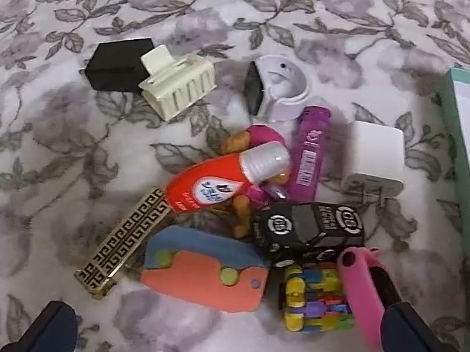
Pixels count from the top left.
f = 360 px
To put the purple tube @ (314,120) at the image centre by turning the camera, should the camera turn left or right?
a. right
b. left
a
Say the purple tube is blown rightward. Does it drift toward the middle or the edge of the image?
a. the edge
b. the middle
a
